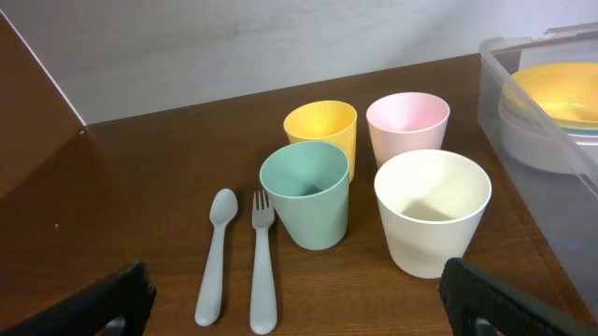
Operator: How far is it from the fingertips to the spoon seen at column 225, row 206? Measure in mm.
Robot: Around 276mm, I'd say.
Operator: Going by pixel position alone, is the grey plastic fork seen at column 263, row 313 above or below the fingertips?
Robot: In the picture, the grey plastic fork seen at column 263, row 313 is below the fingertips.
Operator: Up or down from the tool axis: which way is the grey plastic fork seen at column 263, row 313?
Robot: Shift down.
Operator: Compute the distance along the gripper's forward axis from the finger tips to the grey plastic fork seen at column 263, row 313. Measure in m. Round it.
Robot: I'd say 0.10m.
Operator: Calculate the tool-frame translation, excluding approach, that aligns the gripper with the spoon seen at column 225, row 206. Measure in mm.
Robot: Go 87mm left and 125mm down.
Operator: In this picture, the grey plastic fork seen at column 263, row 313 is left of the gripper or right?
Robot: The grey plastic fork seen at column 263, row 313? left.
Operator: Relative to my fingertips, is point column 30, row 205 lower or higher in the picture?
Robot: Point column 30, row 205 is higher in the picture.
